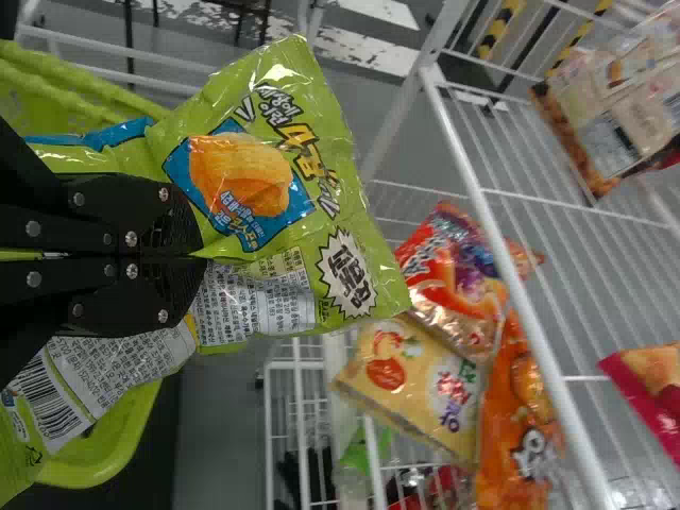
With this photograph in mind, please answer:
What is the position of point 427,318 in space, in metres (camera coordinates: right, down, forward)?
(0.098, 0.078, 0.495)

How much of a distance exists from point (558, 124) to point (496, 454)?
0.349m

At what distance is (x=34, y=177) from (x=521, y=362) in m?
0.468

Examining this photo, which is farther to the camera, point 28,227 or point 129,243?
point 129,243

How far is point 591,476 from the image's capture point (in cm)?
21.7

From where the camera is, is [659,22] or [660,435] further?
[659,22]

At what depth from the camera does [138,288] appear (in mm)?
129

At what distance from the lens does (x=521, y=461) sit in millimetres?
396

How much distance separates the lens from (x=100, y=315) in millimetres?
114

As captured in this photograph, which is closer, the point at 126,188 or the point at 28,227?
the point at 28,227

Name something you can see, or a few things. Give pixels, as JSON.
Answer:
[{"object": "Gkobukchip bag", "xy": [320, 181]}, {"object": "green basket", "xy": [101, 452]}]

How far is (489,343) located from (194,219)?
42.0cm

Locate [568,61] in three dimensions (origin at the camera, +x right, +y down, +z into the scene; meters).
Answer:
(0.242, -0.207, 0.448)

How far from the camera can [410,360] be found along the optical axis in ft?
1.574

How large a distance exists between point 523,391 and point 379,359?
15.4 centimetres

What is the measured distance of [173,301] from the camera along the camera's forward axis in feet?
0.474

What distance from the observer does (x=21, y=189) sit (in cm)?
9.7

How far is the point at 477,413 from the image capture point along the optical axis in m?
0.469
